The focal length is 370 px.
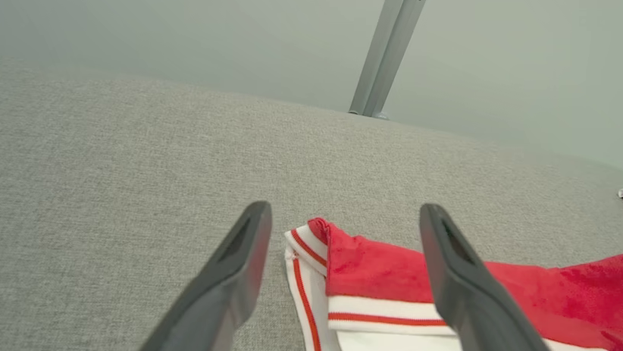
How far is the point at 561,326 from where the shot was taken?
0.695 feet

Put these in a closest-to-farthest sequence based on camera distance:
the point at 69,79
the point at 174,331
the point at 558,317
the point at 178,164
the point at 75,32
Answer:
the point at 174,331 < the point at 558,317 < the point at 178,164 < the point at 69,79 < the point at 75,32

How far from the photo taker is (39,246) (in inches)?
7.83

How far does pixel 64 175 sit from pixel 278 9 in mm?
493

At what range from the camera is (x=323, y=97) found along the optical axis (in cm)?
73.9

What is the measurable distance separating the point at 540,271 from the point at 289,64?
561mm

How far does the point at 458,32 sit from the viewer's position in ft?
2.28

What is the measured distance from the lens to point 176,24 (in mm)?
634

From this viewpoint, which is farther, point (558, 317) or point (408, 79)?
point (408, 79)

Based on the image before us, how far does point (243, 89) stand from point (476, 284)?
68.4cm

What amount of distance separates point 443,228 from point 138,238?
0.603 feet

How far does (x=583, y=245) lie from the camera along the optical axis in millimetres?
323

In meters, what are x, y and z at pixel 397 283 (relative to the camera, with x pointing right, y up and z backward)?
(0.047, -0.059, -0.197)

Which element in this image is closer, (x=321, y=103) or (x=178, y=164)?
(x=178, y=164)

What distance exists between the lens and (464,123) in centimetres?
81.4

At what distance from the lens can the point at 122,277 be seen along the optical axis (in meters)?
0.20

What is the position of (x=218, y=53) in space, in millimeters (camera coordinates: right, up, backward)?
(-162, 215, -669)

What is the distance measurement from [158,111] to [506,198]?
34.0 centimetres

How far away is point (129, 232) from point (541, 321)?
256 millimetres

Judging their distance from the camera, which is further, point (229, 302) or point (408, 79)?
point (408, 79)

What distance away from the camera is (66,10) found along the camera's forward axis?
60.5 cm

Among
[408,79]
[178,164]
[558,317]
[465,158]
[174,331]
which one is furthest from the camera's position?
[408,79]

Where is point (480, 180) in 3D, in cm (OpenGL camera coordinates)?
(17.4, -0.5, -37.1)
